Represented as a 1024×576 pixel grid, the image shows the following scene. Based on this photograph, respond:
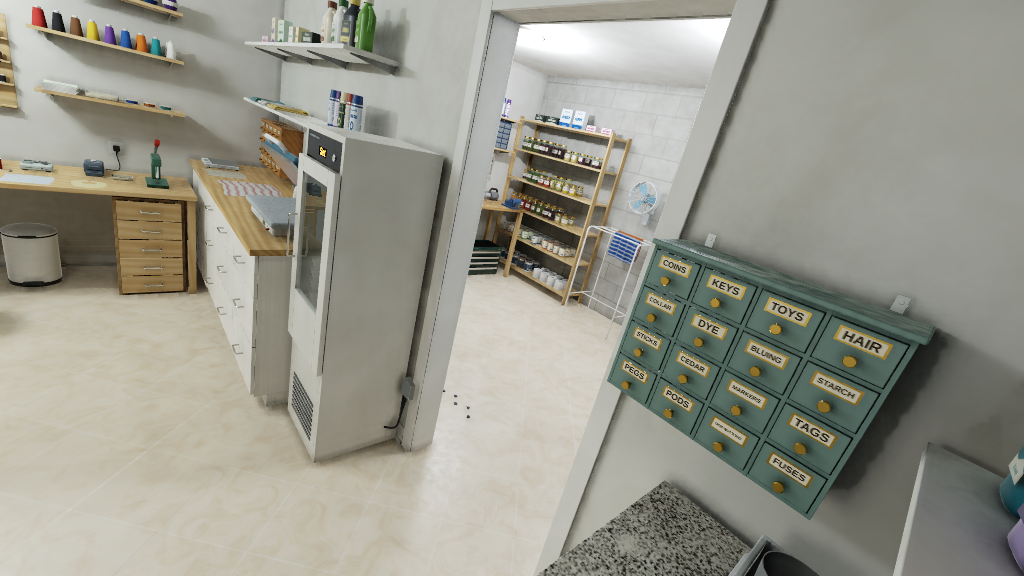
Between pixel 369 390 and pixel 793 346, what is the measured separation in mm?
1794

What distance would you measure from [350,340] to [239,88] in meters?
2.808

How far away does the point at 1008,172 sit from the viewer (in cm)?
67.1

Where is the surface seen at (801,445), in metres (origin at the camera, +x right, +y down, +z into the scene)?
(0.512, 0.278, 0.742)

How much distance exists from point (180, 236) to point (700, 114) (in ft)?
11.368

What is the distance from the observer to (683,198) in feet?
3.431

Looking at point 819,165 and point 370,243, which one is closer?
point 819,165

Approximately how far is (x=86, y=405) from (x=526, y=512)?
216.2cm

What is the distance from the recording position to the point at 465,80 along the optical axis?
1689 mm

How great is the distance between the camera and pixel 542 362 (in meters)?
3.464

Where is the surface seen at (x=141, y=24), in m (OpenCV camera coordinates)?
(-2.560, -1.820, 2.899)

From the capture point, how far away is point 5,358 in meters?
2.155

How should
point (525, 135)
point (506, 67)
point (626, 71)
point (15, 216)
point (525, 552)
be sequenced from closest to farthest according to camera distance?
point (506, 67) < point (525, 552) < point (15, 216) < point (626, 71) < point (525, 135)

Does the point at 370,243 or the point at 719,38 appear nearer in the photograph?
the point at 370,243

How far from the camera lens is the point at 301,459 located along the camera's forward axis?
2.000 meters

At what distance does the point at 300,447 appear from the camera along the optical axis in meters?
2.065

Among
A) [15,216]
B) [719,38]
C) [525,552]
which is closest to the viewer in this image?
[525,552]

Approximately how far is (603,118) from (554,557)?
14.511 ft

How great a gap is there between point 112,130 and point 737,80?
4014 mm

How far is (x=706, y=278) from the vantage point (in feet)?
2.855

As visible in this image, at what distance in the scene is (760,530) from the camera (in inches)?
38.19

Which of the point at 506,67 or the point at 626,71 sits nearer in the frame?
the point at 506,67

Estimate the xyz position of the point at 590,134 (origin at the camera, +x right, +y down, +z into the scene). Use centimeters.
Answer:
(86.0, -168.3, 460.0)
